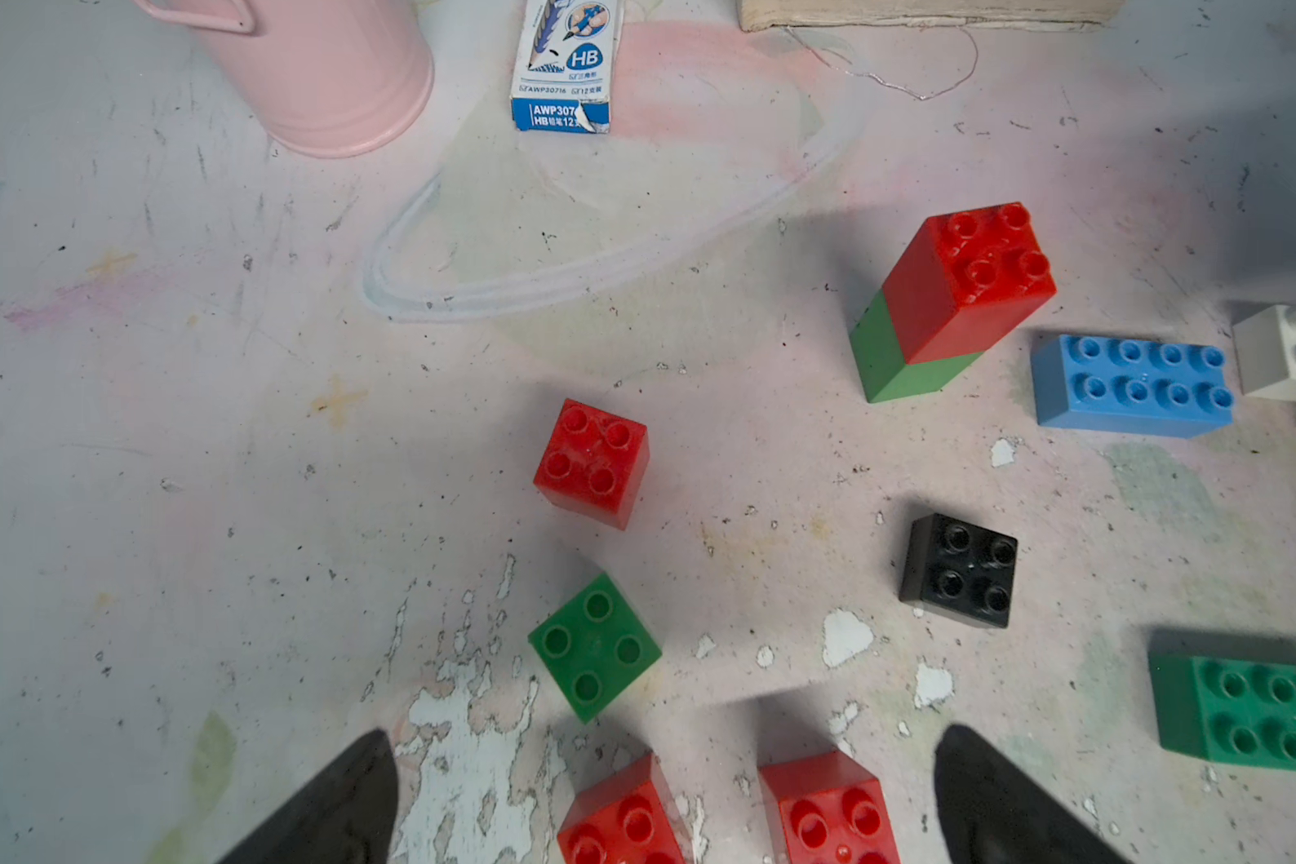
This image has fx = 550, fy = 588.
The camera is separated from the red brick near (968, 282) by 16.5 cm.
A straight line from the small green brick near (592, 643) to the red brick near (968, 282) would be 15.6 cm long.
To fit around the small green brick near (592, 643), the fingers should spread 3.1 cm.
